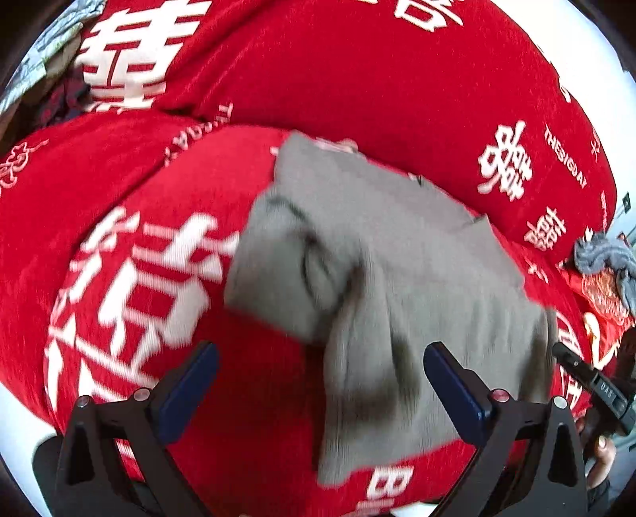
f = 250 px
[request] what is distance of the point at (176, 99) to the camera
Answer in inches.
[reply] Relative to the camera, the point at (176, 99) sits at a depth of 12.4 in.
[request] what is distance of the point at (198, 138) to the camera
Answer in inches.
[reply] Relative to the camera, the point at (198, 138) sits at a depth of 12.8 in.
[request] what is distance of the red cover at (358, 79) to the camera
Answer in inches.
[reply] Relative to the camera, the red cover at (358, 79) sits at a depth of 12.3 in.
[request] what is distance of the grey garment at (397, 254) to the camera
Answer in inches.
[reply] Relative to the camera, the grey garment at (397, 254) sits at a depth of 8.5 in.
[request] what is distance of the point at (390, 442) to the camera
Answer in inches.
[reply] Relative to the camera, the point at (390, 442) sits at a depth of 4.8 in.
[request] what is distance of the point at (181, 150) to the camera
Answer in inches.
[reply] Relative to the camera, the point at (181, 150) sits at a depth of 11.3 in.
